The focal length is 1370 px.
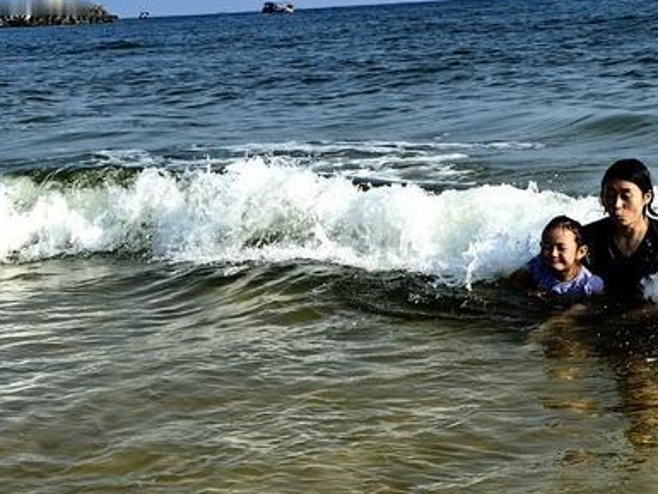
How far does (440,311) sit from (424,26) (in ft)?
177

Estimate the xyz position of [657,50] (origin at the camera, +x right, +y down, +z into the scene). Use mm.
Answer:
(7002, -4235, 29972)

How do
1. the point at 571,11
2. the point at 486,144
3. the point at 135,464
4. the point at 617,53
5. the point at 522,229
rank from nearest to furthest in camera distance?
the point at 135,464
the point at 522,229
the point at 486,144
the point at 617,53
the point at 571,11

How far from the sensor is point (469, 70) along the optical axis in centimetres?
2758

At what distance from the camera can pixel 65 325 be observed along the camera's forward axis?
744 cm

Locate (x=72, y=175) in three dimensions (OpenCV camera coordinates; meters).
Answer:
(-2.31, -0.65, 12.16)

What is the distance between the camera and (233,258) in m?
9.25

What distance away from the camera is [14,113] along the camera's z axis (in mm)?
23484

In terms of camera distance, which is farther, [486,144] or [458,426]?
[486,144]

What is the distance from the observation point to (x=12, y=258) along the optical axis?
996 centimetres

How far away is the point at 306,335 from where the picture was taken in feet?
23.1

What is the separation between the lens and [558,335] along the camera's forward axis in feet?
22.7

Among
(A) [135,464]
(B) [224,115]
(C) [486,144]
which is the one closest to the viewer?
(A) [135,464]

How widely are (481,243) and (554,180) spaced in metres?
3.62

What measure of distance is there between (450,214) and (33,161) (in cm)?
782

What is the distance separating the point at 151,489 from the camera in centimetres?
456

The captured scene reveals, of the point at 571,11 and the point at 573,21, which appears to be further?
the point at 571,11

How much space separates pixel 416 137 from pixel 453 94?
247 inches

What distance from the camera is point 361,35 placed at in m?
54.0

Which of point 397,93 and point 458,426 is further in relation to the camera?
point 397,93

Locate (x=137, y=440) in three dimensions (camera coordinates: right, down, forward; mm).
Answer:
(-723, 726, 5134)

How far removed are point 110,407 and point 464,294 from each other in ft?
9.58

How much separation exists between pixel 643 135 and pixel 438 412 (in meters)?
9.87
